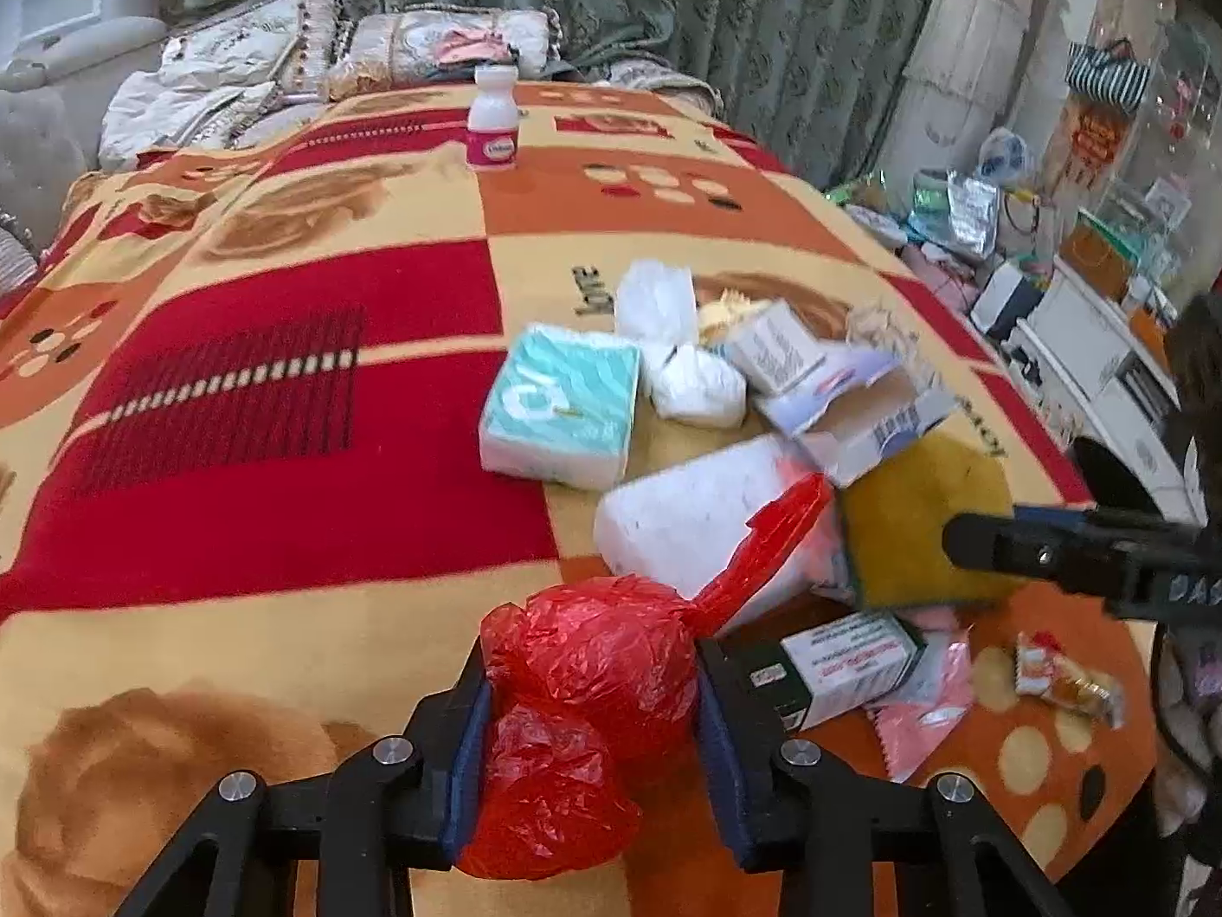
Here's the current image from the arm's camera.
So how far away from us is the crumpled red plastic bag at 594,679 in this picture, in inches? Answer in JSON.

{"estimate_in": 4.1}

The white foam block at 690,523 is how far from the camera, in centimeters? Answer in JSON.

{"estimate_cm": 18.6}

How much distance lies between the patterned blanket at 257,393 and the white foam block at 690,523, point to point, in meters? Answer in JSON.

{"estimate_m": 0.229}

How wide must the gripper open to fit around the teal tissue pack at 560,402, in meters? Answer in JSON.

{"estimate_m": 0.060}

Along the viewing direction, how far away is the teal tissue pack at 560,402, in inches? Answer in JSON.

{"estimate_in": 8.5}

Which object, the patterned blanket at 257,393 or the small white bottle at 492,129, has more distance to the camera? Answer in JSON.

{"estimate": "small white bottle"}

